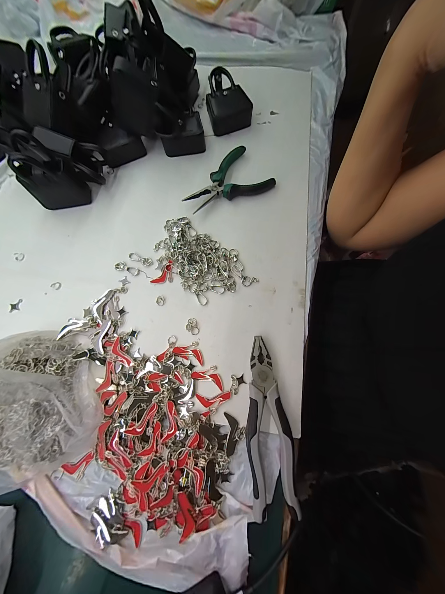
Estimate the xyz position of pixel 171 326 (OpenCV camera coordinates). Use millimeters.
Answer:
(-75, 44, 285)

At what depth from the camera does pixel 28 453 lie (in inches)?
8.78

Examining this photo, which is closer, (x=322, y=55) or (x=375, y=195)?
(x=375, y=195)

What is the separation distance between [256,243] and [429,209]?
0.654 ft

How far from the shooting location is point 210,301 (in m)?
0.29

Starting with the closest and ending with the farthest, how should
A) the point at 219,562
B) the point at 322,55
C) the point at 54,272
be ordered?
the point at 219,562 < the point at 54,272 < the point at 322,55

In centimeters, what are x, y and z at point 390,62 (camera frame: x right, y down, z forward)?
(14.9, -20.8, 17.1)

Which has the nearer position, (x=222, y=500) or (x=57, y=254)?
(x=222, y=500)

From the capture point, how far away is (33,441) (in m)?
0.23

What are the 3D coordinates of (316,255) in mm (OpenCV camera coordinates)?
(150, -66, 308)

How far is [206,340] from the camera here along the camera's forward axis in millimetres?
279

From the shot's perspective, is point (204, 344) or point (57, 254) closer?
point (204, 344)

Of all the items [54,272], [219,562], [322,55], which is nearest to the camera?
[219,562]

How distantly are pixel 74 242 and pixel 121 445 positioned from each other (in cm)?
31.7

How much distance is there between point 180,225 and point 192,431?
30.2cm

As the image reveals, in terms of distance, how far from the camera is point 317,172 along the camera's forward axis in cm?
35.0

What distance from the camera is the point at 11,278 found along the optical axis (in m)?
0.31

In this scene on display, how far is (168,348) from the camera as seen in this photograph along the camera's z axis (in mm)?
275

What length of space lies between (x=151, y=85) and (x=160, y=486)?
54.4 cm

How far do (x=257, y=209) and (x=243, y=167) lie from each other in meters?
0.12

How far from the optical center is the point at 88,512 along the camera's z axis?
22.9 cm

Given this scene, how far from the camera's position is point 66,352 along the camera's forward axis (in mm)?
260

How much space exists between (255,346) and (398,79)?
29.9 cm
